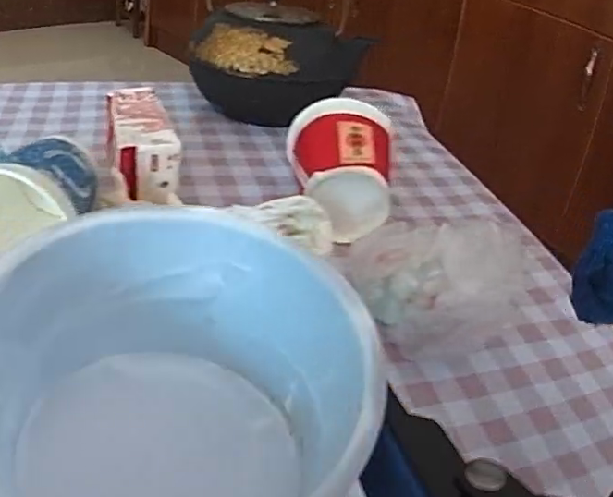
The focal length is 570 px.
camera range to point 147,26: 89.4 inches
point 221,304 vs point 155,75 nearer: point 221,304
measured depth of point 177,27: 82.5 inches
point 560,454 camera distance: 9.2 inches
